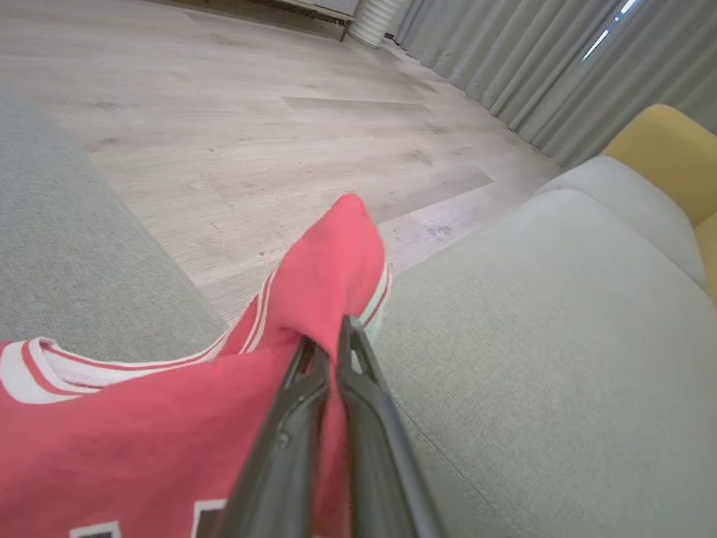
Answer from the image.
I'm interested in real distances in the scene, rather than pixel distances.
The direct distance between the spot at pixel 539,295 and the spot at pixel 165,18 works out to 1.836 m.
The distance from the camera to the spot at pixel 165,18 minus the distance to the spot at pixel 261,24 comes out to -0.529 m.
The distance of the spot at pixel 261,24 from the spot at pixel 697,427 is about 2.428 m.
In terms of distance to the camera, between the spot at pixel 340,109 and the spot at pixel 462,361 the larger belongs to the spot at pixel 340,109.
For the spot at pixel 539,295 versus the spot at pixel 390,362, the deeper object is the spot at pixel 539,295.
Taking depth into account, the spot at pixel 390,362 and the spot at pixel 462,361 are 0.073 m apart.
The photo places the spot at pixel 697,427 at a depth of 0.481 m.
